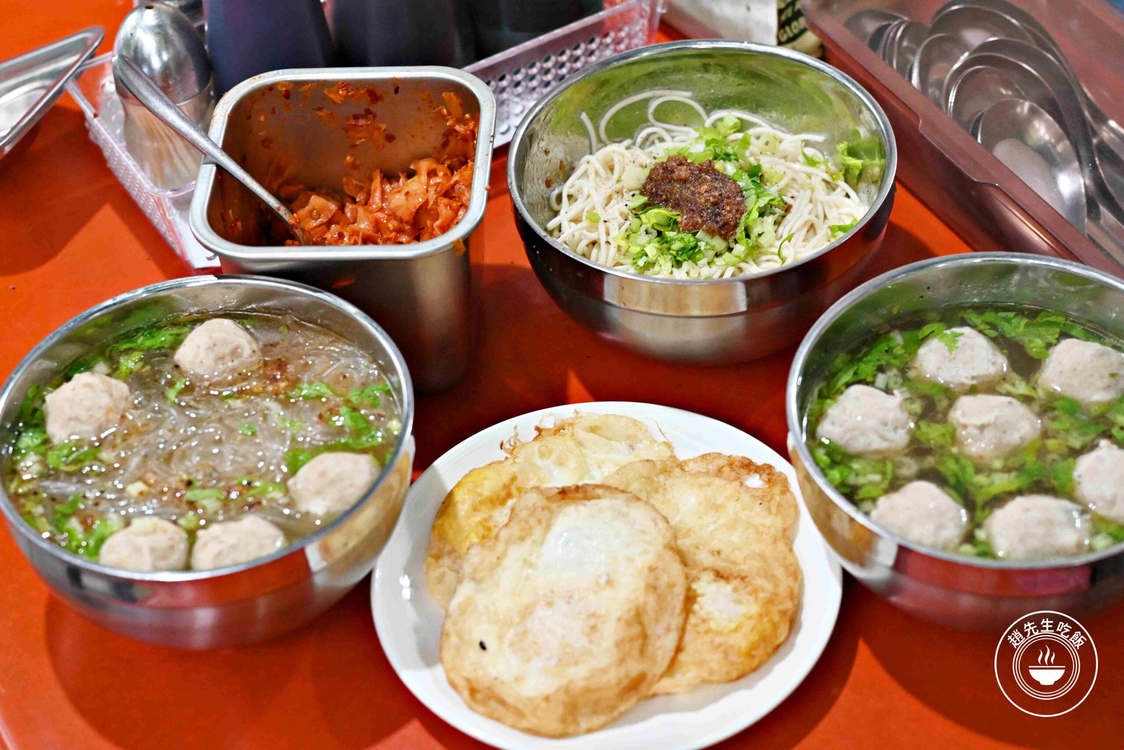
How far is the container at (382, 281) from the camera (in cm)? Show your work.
Endpoints: (426, 68), (426, 392)
Physical size ≈ 14.6 cm
Size in the image = 392 - 68 = 324 px
Focal length ≈ 2340 px
Distance from the camera = focal length · physical size / size in the image = 2340 · 14.6 / 324 = 105.4 cm
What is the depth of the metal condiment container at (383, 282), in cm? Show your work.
Endpoints: (424, 67), (424, 391)
Physical size ≈ 14.6 cm
Size in the image = 391 - 67 = 324 px
Distance from the camera = focal length · physical size / size in the image = 2340 · 14.6 / 324 = 105.4 cm
